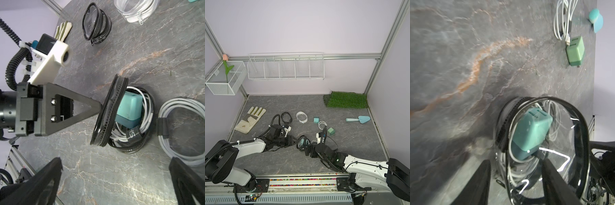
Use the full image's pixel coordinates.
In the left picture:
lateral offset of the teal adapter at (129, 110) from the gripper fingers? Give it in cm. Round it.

For the teal adapter at (129, 110): 2 centimeters right.

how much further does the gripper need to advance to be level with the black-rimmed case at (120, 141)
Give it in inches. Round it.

3 inches forward.

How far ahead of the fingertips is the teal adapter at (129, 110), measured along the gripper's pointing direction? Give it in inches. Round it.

3 inches ahead.

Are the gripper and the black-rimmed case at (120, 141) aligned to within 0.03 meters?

no

